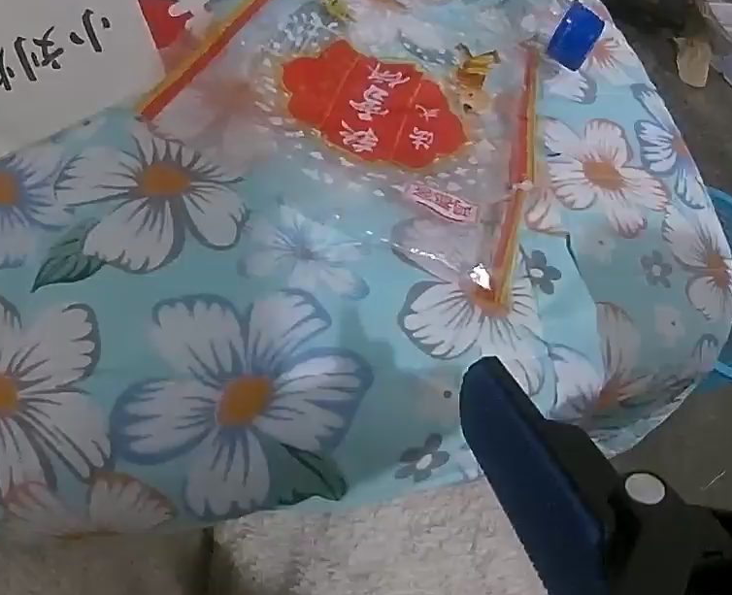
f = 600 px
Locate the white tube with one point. I can't tell, because I don't see any white tube.
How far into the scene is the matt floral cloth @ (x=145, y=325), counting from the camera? Maybe 17.5 centimeters.
